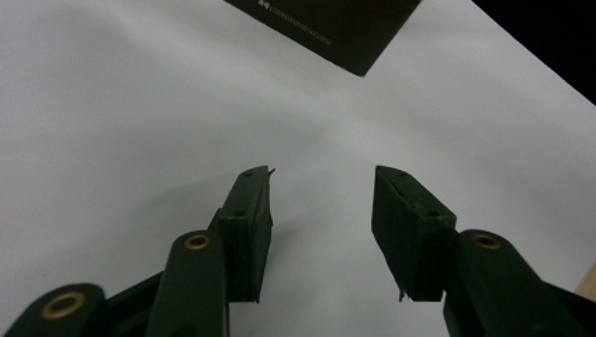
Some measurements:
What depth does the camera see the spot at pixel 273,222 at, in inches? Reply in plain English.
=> The spot at pixel 273,222 sits 5.3 inches from the camera.
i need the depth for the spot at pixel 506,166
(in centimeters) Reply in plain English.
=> The spot at pixel 506,166 has a depth from the camera of 23.1 centimeters.
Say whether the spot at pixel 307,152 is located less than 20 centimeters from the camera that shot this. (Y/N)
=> Y
